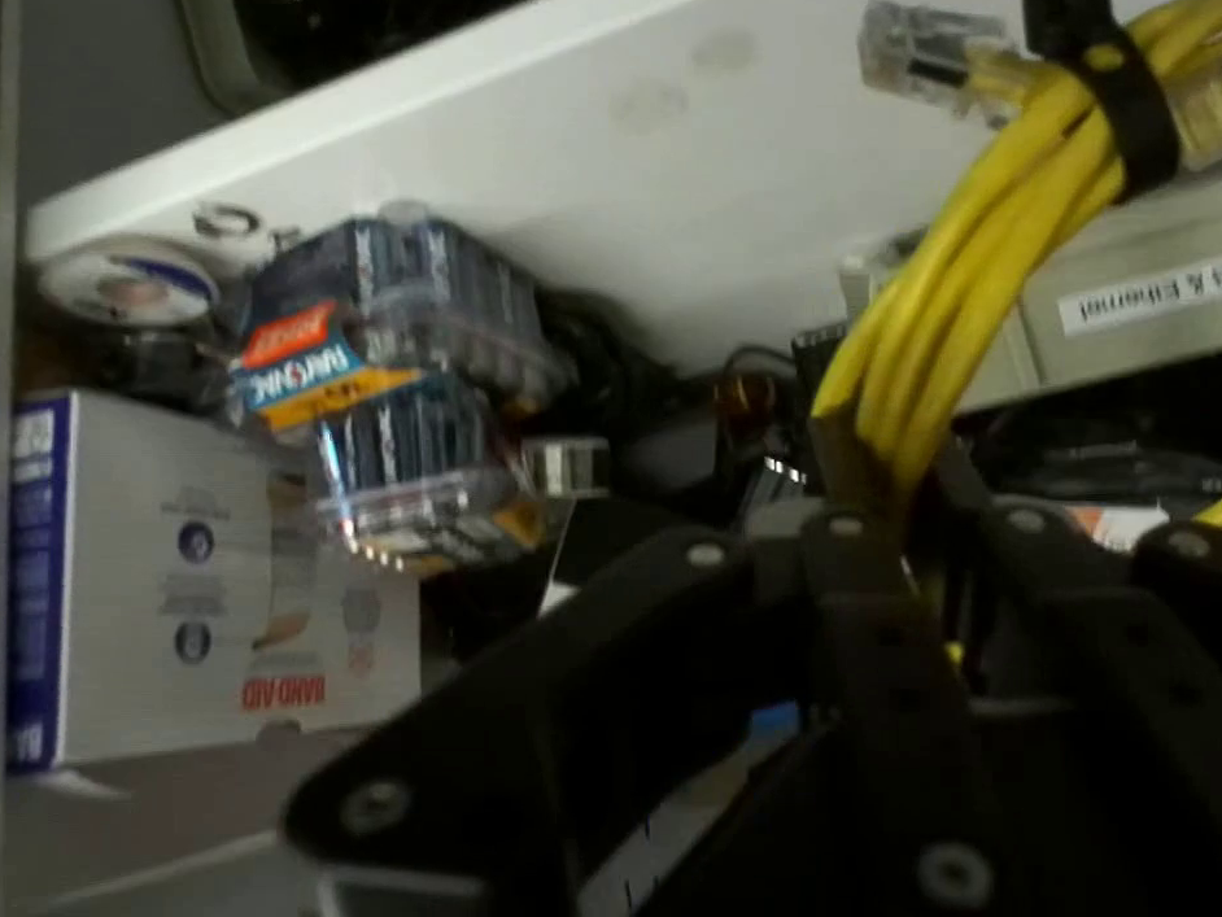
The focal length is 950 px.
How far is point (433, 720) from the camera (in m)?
0.091
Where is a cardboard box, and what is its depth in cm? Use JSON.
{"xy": [210, 633], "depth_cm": 28.9}
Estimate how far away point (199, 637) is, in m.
0.286
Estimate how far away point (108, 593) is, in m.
0.262
